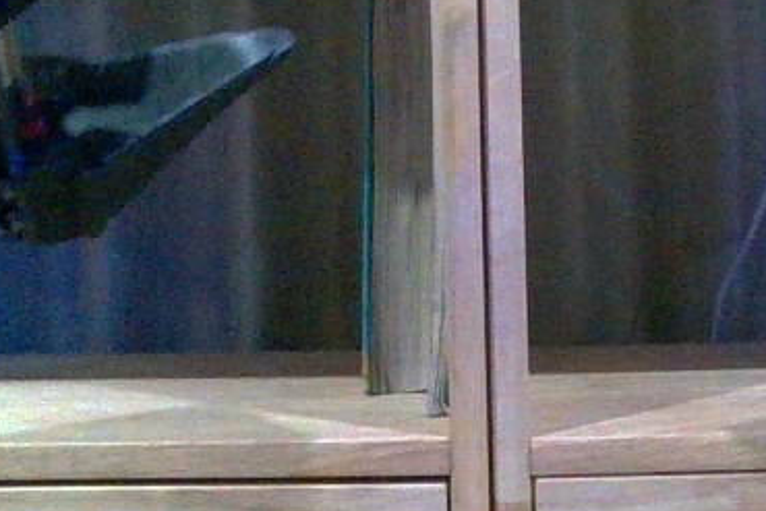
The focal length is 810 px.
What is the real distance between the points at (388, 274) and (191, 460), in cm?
15.3
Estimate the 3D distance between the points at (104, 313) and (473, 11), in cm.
58.1
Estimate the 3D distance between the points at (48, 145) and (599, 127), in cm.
67.1
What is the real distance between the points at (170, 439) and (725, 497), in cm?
27.6
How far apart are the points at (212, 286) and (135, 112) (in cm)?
63.4
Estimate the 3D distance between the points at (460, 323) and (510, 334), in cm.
2.5
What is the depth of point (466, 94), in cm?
38.9
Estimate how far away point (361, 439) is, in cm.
38.4
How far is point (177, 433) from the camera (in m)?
0.417
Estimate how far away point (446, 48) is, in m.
0.405
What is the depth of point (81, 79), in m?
0.236
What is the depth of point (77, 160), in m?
0.219
